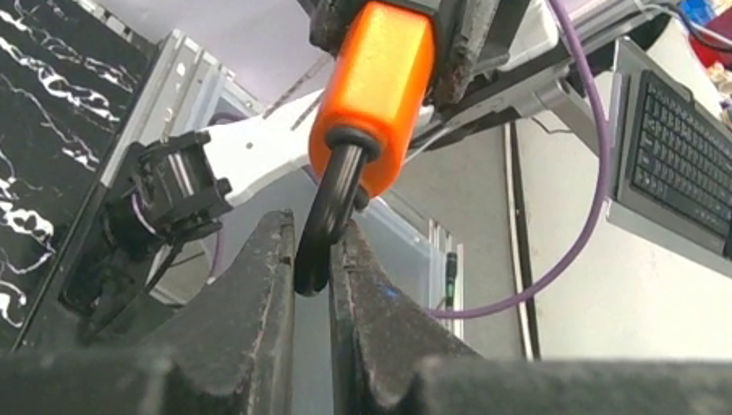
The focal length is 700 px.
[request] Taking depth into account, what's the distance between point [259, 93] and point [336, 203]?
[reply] 0.807m
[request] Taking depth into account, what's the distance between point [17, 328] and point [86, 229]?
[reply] 0.116m
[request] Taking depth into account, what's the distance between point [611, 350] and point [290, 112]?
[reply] 2.325m
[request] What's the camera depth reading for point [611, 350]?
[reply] 2.632m
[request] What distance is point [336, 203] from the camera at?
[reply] 0.131m
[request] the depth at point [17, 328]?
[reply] 0.559m
